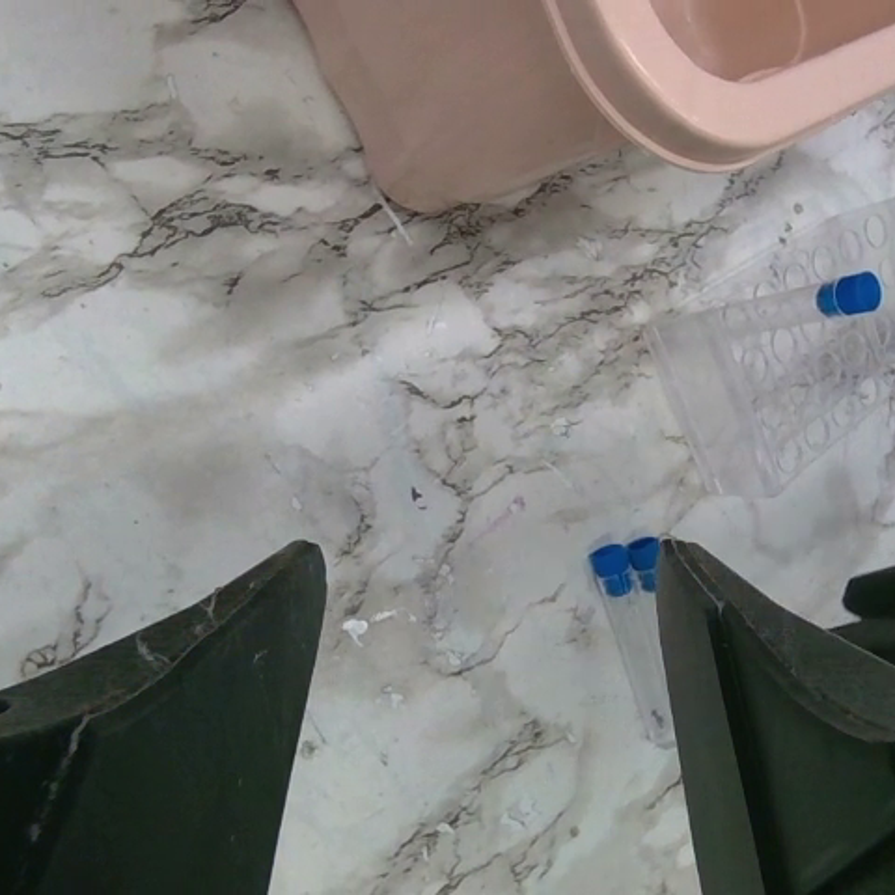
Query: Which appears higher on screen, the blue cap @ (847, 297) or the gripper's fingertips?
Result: the blue cap @ (847, 297)
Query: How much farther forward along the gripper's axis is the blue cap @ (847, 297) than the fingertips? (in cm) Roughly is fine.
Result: 12 centimeters
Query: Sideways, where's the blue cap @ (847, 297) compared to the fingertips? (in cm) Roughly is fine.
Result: 11 centimeters to the right
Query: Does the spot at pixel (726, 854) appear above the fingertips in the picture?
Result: no
